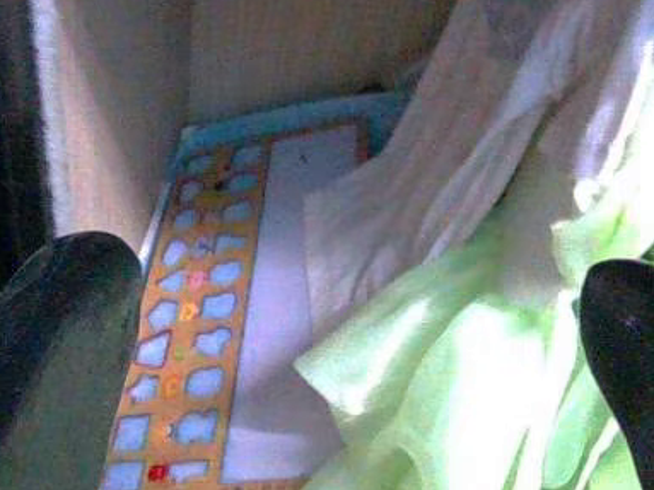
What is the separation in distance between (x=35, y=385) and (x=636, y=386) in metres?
0.071

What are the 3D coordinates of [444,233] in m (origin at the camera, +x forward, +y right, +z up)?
(0.416, 0.070, 0.007)

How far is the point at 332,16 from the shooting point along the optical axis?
599 mm

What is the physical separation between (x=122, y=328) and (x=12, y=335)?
0.92 inches

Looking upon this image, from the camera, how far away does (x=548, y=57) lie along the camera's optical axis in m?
0.335

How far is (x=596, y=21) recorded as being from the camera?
311 millimetres

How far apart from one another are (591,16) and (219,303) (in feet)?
1.124

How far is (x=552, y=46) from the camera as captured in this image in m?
0.332

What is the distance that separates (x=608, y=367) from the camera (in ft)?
0.314

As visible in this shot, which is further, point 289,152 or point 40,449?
point 289,152

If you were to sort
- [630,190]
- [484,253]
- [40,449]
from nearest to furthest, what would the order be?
1. [40,449]
2. [630,190]
3. [484,253]

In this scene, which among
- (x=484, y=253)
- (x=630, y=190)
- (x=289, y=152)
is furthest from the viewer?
(x=289, y=152)

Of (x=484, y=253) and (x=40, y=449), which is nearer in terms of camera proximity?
(x=40, y=449)

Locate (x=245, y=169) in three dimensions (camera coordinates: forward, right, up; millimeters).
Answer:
(631, -75, 68)

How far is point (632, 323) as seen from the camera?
0.089 meters

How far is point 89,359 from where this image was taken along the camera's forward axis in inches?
3.18

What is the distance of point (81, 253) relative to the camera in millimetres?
89

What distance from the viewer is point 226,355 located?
1.684ft

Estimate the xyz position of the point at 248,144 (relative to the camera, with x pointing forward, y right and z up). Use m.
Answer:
(0.653, -0.074, 0.095)

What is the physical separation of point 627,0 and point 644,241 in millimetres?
106

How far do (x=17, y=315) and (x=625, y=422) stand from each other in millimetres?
76

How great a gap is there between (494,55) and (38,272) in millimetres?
382

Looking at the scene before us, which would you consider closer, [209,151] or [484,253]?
[484,253]
